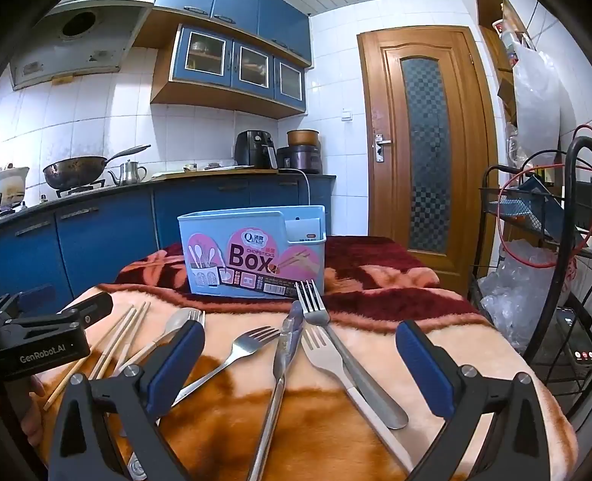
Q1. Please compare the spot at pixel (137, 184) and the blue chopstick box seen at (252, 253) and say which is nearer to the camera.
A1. The closer one is the blue chopstick box seen at (252, 253).

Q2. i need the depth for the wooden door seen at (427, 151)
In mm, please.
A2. The wooden door seen at (427, 151) sits about 1153 mm away.

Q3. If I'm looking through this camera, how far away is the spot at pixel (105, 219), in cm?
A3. Looks like 57.0 cm.

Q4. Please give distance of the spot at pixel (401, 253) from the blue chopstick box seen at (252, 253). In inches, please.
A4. Roughly 12.0 in.

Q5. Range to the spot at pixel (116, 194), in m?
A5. It's 0.590 m away.

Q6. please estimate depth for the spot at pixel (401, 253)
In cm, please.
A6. I'd estimate 42.7 cm.

